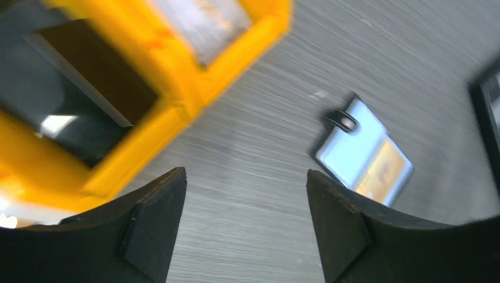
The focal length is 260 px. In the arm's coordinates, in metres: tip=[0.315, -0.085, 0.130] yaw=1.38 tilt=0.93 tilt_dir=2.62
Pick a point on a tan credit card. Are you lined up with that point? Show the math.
Tan credit card: pixel (374, 187)
Spot straight below the gripper: (199, 159)
Error right in the image ≈ 0.231 m
Error up in the image ≈ -0.045 m
Image right, in the arm's axes = (cos(yaw), sin(yaw)) = (cos(1.38), sin(1.38)) = (0.190, 0.982)
Image up, in the arm's axes = (-sin(yaw), cos(yaw)) = (-0.982, 0.190)
Move = error right × image right + error up × image up = 0.231 × (0.190, 0.982) + (-0.045) × (-0.982, 0.190) = (0.088, 0.218) m
Target = tip + move = (0.315, -0.085) + (0.088, 0.218) = (0.403, 0.133) m
Distance to move = √(0.088² + 0.218²) = 0.235 m
Lined up (within 0.02 m)? 0.235 ≥ 0.02, so no
